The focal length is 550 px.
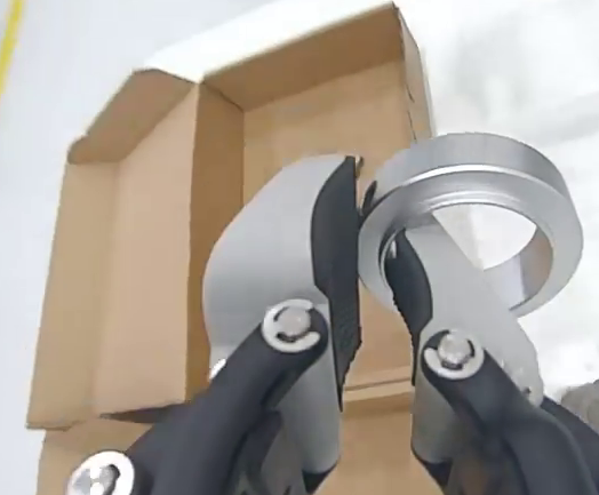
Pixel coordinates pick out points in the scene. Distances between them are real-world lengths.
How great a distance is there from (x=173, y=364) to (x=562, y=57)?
0.420 m

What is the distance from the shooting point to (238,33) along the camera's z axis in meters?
0.643

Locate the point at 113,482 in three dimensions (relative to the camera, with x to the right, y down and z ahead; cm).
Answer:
(-2.5, 3.1, 7.8)

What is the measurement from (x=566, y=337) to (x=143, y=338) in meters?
0.382

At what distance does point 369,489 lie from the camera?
0.417m

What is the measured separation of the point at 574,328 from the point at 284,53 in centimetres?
35.4

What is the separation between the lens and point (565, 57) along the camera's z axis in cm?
43.9

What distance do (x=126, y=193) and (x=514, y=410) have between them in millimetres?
638

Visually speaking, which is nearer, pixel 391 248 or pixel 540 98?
pixel 391 248

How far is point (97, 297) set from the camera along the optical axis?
64.5 centimetres

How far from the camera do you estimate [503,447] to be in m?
0.075

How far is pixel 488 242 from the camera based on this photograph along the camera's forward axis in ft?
1.392

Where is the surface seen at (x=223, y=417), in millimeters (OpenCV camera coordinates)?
(-11, 25, 83)

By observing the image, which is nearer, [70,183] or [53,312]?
[53,312]

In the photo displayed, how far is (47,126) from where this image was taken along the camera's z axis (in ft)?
6.689

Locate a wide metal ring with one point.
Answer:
(472, 223)

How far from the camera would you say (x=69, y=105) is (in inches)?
79.37

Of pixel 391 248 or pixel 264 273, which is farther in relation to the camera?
pixel 391 248
